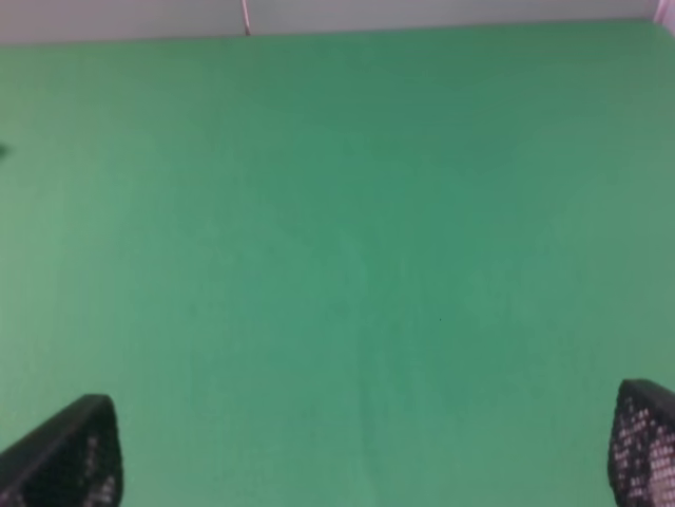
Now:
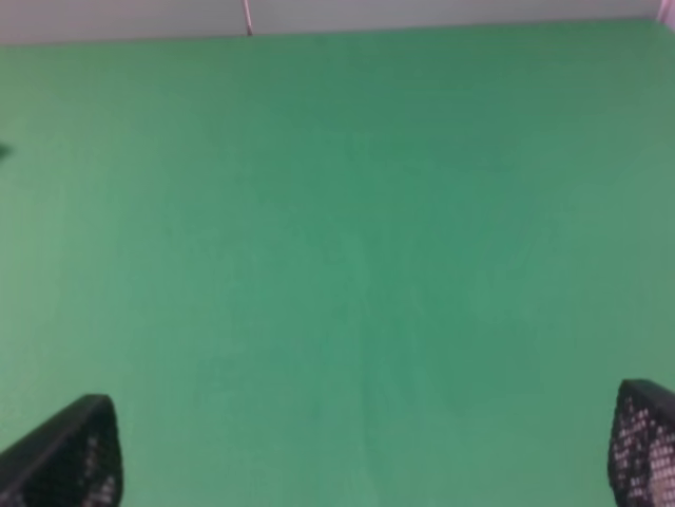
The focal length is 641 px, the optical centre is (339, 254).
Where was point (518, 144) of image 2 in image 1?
[517, 144]
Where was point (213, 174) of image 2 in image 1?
[211, 174]
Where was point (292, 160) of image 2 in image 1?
[291, 159]
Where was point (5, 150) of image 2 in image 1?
[4, 149]
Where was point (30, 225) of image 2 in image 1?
[27, 224]
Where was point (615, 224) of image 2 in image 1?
[614, 224]
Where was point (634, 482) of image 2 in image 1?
on the gripper
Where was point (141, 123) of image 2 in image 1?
[140, 122]
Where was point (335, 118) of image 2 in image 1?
[334, 118]
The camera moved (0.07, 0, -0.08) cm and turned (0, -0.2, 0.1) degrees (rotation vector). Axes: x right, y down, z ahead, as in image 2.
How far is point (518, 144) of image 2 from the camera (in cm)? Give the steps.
In image 1: (517, 144)
Lens distortion: small
With the camera's turn undone = (517, 144) rotated by (0, 0.2, -0.1) degrees = (519, 144)
Parallax in x = 519 − 518 = 1 px, too small to triangulate
Depth ≈ 54.0 cm
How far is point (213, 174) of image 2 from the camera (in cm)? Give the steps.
In image 1: (211, 174)
Lens distortion: small
With the camera's turn undone = (211, 174) rotated by (0, 0.2, -0.1) degrees = (213, 174)
Parallax in x = 213 − 213 = 0 px, too small to triangulate
Depth ≈ 52.8 cm
